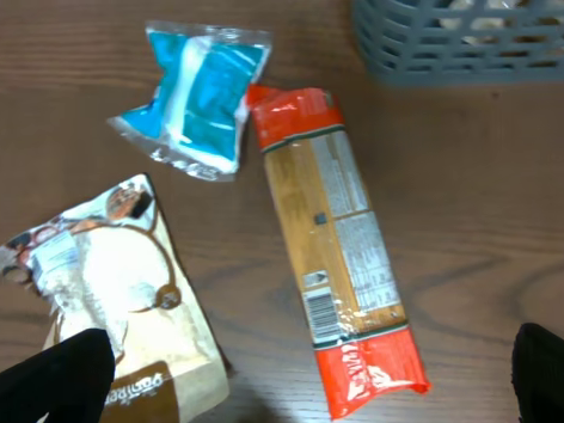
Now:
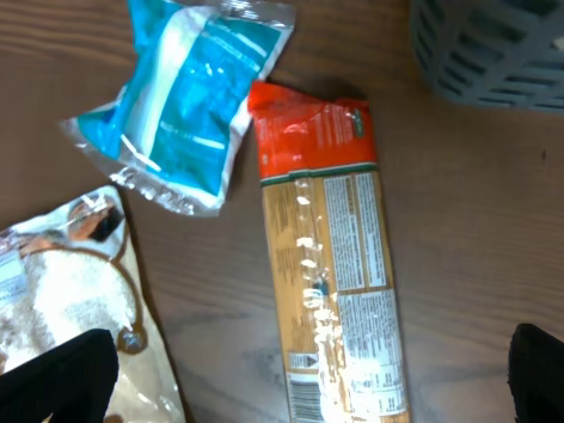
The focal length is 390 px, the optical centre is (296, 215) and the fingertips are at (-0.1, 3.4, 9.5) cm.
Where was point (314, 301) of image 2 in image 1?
[316, 229]
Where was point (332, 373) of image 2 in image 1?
[339, 282]
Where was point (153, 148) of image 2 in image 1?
[184, 127]
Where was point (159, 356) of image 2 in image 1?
[192, 308]
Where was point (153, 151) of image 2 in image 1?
[184, 129]
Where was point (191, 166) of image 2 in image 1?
[212, 140]
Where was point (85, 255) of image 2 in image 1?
[125, 229]
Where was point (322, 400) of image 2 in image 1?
[335, 306]
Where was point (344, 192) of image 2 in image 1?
[326, 146]
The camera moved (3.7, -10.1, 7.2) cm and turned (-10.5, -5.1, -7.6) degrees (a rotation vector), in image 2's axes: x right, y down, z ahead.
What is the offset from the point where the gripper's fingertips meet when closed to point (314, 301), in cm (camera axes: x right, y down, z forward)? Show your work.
Match in image 1: (316, 229)
Lens distortion: small
Corrected for the turn = (316, 229) rotated by (10.5, 5.1, 7.6) degrees = (354, 162)
Shift in y = 162 − 301 = -139 px
Pixels from centre = 162 − 215 = -53 px
Depth = (focal length × move down − pixels from centre × move ahead) / shift = (390 × (-10.1) − (-53) × 7.2) / (-139) = (-3939 − (-381.6)) / (-139) = -3557.4 / (-139) = 25.6 cm
Right of the camera = (x − centre x) × depth / focal length = (314 − 296) × 25.6 / 390 = 1.2 cm
Down from the camera = (y − centre y) × depth / focal length = (301 − 215) × 25.6 / 390 = 5.6 cm
From the fingertips = (right, down, depth) − fingertips = (1.2, 5.6, 25.6) − (-0.1, 3.4, 9.5) = (1.3, 2.2, 16.1) cm
Between the fingers? no
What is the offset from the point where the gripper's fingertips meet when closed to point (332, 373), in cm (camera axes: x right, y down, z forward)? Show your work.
Match in image 1: (339, 282)
Lens distortion: small
Corrected for the turn = (339, 282) rotated by (10.5, 5.1, 7.6) degrees = (369, 218)
Shift in y = 218 − 373 = -155 px
Pixels from centre = 218 − 215 = 3 px
Depth = (focal length × move down − pixels from centre × move ahead) / shift = (390 × (-10.1) − 3 × 7.2) / (-155) = (-3939 − 21.6) / (-155) = -3960.6 / (-155) = 25.6 cm
Right of the camera = (x − centre x) × depth / focal length = (332 − 296) × 25.6 / 390 = 2.4 cm
Down from the camera = (y − centre y) × depth / focal length = (373 − 215) × 25.6 / 390 = 10.4 cm
From the fingertips = (right, down, depth) − fingertips = (2.4, 10.4, 25.6) − (-0.1, 3.4, 9.5) = (2.5, 7.0, 16.1) cm
Between the fingers? no
